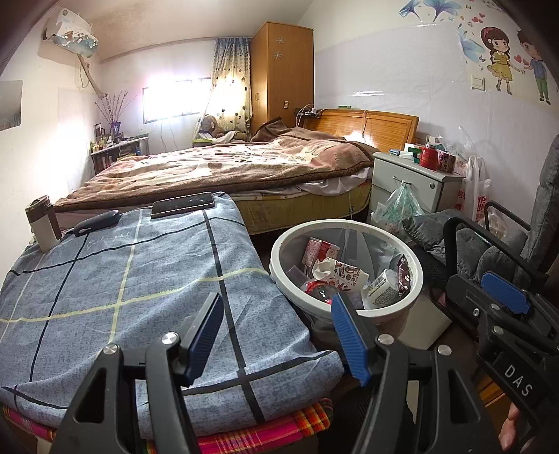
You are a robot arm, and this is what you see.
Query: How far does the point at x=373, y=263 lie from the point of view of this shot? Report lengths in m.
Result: 0.40m
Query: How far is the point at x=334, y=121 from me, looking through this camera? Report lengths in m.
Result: 1.68m
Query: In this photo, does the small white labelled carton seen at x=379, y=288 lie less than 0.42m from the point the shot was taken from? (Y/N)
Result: Y
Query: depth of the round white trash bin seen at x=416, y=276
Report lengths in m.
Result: 0.27m
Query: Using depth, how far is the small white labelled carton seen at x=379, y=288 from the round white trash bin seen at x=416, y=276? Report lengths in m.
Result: 0.06m
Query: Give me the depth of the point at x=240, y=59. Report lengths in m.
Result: 2.05m
